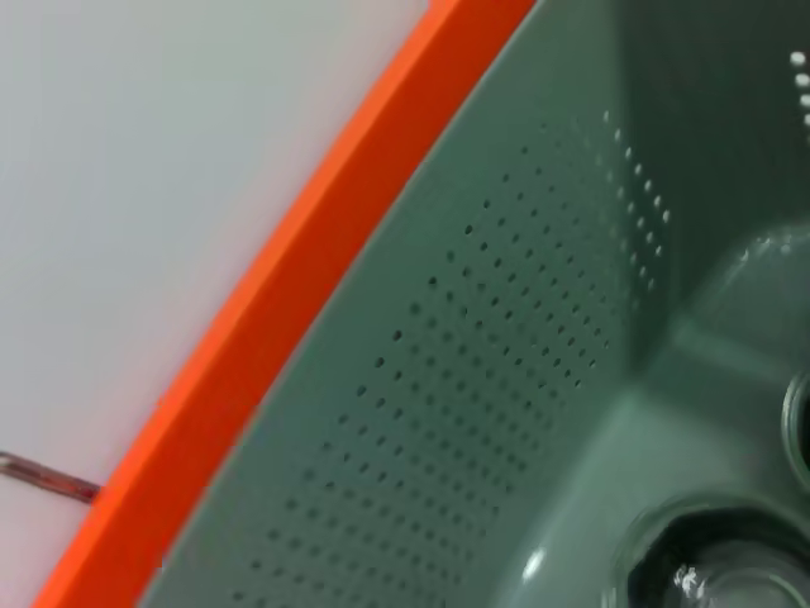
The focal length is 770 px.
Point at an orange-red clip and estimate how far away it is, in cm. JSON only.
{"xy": [292, 293], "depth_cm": 20.9}
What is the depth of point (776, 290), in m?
0.319
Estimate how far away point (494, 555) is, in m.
0.320
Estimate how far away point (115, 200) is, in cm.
18.2
